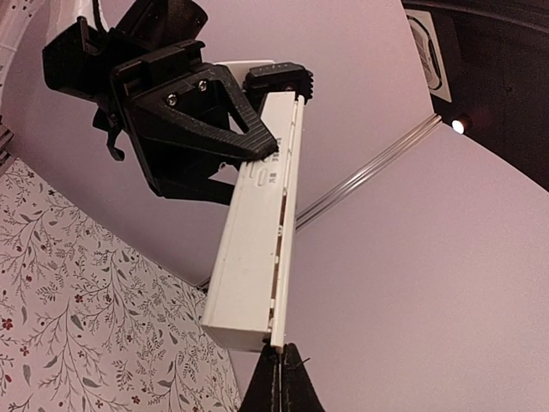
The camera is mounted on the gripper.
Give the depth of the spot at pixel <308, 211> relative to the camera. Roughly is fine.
89 centimeters
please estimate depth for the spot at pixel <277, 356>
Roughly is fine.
8 centimeters
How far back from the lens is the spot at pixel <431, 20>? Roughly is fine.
191 centimeters
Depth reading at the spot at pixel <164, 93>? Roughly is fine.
14 centimeters
